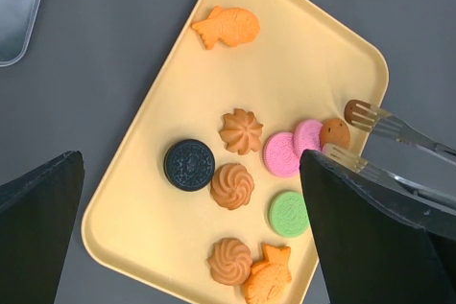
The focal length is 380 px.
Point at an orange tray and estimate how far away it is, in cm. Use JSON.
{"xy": [148, 230], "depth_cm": 32.5}
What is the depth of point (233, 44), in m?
0.350
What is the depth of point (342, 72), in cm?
39.4
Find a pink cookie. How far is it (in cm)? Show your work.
Pixel: (280, 158)
Edges: (274, 135), (286, 176)
Apparent size = √((286 - 274)² + (176 - 135)²) = 43 px
Real size ≈ 4.2 cm
Depth = focal length · real size / apparent size = 380 · 4.2 / 43 = 37.1 cm
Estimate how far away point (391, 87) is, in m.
0.413
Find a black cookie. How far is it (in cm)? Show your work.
Pixel: (188, 159)
Edges: (189, 139), (189, 191)
Apparent size = 191 - 139 = 52 px
Real size ≈ 4.5 cm
Depth = focal length · real size / apparent size = 380 · 4.5 / 52 = 32.9 cm
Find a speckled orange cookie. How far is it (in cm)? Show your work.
Pixel: (335, 132)
Edges: (335, 118), (335, 144)
Apparent size = 144 - 118 = 26 px
Real size ≈ 2.6 cm
Depth = focal length · real size / apparent size = 380 · 2.6 / 26 = 38.0 cm
